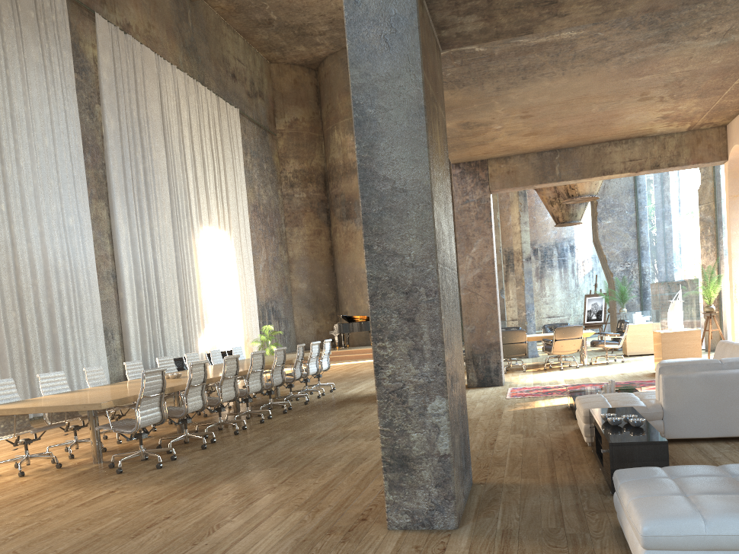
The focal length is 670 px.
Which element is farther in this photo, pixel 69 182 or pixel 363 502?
pixel 69 182

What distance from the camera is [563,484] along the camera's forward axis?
15.7ft

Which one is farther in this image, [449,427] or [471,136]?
[471,136]

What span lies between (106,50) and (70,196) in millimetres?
4005

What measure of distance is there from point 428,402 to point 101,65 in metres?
14.5

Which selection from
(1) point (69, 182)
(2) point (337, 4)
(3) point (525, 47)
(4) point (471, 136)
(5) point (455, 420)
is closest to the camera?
(5) point (455, 420)

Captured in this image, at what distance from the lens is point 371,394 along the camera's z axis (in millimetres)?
11808

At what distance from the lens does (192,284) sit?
1853cm

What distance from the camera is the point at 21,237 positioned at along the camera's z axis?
12465mm

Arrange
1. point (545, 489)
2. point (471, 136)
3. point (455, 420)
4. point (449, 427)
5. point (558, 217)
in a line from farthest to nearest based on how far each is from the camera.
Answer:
1. point (558, 217)
2. point (471, 136)
3. point (545, 489)
4. point (455, 420)
5. point (449, 427)

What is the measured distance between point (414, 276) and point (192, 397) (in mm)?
4575

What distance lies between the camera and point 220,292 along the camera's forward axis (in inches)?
797

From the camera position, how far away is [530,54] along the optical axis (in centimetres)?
715

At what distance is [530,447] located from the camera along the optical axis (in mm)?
6198

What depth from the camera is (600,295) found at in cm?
2011

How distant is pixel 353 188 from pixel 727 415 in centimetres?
2142

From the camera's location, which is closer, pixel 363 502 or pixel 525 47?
pixel 363 502

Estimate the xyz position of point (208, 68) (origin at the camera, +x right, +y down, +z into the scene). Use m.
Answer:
(-4.98, -6.35, 21.76)

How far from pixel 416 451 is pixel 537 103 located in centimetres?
604

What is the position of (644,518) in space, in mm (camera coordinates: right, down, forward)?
(1222, 1068, 2865)

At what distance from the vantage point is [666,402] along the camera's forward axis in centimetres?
587

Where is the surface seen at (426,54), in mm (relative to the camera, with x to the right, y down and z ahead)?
(346, -1346, 4338)

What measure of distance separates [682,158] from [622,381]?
3.63 m
